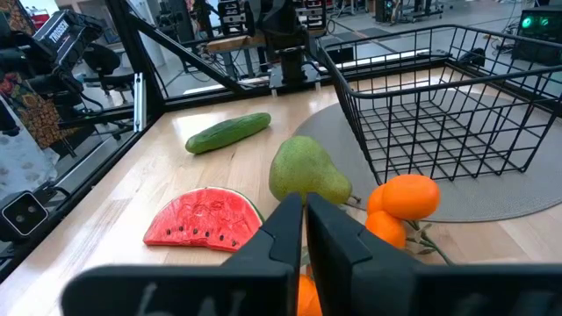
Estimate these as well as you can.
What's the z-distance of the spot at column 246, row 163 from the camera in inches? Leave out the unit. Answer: 17.1
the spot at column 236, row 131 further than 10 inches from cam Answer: Yes
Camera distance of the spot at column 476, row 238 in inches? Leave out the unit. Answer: 10.0
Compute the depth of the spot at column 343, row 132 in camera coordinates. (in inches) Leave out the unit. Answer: 18.7
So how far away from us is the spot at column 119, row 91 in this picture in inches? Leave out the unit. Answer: 29.6
